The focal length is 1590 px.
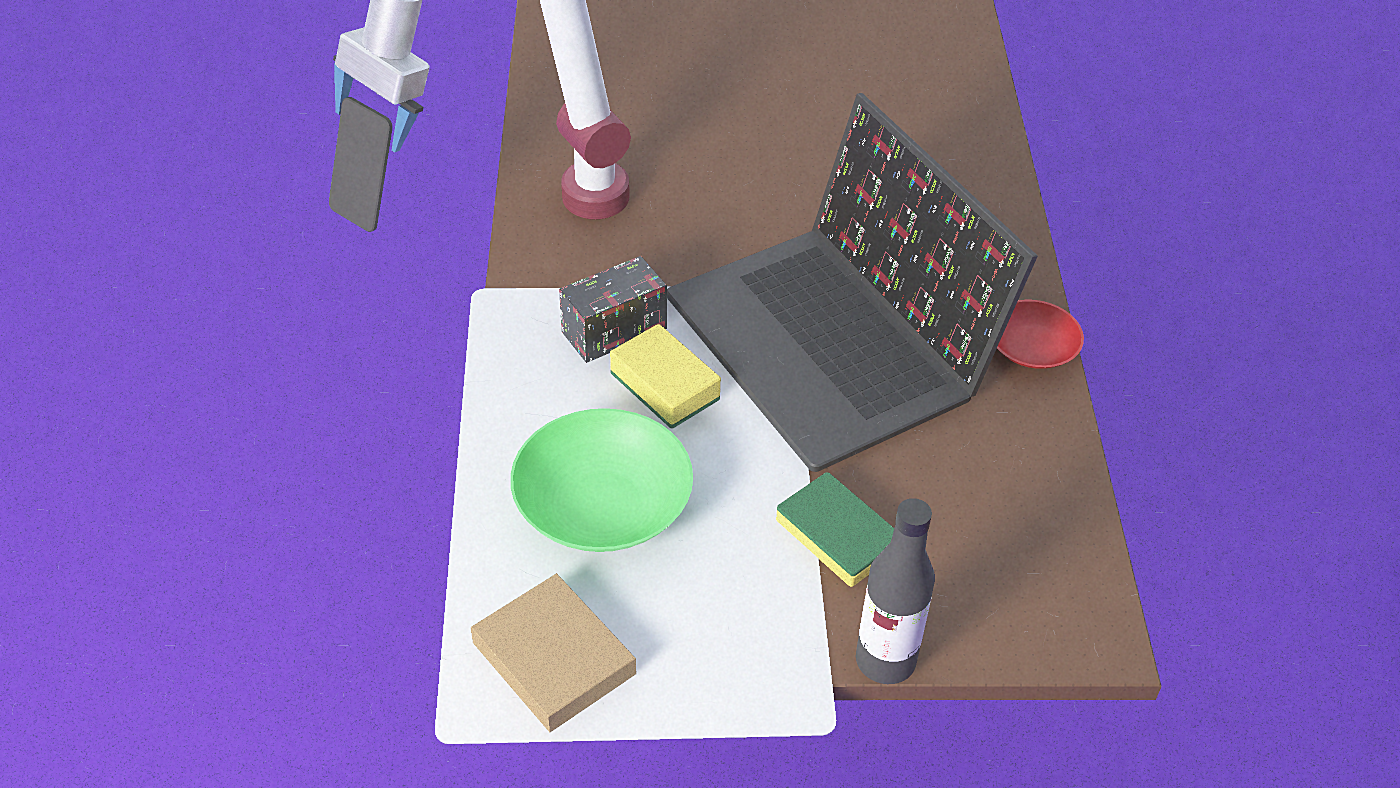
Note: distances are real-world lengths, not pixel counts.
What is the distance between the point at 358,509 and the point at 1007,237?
142.1 cm

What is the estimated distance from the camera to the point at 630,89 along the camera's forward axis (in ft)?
7.126

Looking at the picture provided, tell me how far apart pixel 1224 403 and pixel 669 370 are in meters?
1.532

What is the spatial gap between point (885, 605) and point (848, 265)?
0.583 metres

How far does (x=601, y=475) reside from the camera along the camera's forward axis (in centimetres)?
170.2

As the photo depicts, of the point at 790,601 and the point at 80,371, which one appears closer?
the point at 790,601

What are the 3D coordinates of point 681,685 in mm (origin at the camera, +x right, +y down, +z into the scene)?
(-18, 281, 1532)

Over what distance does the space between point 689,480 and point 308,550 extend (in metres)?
1.206

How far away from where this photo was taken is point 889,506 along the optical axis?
66.50 inches

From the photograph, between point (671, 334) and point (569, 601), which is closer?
point (569, 601)

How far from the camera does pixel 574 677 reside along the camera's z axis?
1502 millimetres

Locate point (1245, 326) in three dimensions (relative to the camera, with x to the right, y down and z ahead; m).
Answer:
(1.051, -0.130, 3.063)

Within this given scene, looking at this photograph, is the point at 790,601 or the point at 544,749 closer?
the point at 790,601

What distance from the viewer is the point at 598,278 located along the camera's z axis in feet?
5.943

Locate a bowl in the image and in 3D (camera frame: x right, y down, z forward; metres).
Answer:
(1041,335), at (0.400, -0.069, 1.862)

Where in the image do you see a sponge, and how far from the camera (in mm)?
(836,527), 1636 mm

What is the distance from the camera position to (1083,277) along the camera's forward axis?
3146 mm

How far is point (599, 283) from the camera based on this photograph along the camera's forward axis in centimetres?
180.6

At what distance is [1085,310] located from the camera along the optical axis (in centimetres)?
308.3
